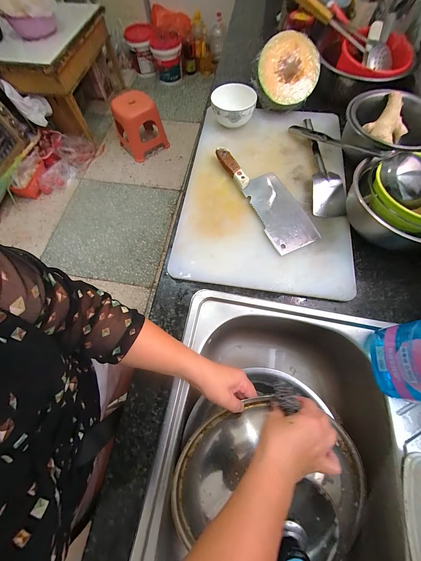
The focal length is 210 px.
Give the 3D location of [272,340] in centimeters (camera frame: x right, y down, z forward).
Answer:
(14.7, 14.2, 50.5)

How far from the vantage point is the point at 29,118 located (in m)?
1.455

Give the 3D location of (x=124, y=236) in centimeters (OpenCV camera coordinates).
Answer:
(-55.5, -28.6, 137.5)

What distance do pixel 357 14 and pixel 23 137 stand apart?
6.348 ft

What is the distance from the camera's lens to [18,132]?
143.3 cm

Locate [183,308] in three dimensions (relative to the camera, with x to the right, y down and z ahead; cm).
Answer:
(-5.1, 5.3, 40.2)

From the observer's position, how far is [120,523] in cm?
29.2

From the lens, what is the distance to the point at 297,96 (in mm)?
559

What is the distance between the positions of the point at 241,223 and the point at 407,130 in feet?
1.493

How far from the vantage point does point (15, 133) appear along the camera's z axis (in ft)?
4.667

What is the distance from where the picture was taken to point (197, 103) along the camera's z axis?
6.589 ft

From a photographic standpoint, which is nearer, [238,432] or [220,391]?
[220,391]

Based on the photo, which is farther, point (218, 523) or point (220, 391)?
point (220, 391)

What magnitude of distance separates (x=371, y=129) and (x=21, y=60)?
2007 millimetres

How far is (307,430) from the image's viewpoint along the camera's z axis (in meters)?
0.258

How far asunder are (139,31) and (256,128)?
6.323 feet

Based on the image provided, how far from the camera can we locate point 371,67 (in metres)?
0.563

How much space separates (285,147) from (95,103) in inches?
75.94

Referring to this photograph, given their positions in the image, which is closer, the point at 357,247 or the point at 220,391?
the point at 220,391

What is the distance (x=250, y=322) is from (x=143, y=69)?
2437mm

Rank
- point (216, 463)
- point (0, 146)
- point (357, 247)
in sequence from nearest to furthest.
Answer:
point (216, 463), point (357, 247), point (0, 146)

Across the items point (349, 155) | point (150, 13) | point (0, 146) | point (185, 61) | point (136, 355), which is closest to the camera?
point (136, 355)

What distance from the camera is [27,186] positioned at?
142.8 cm
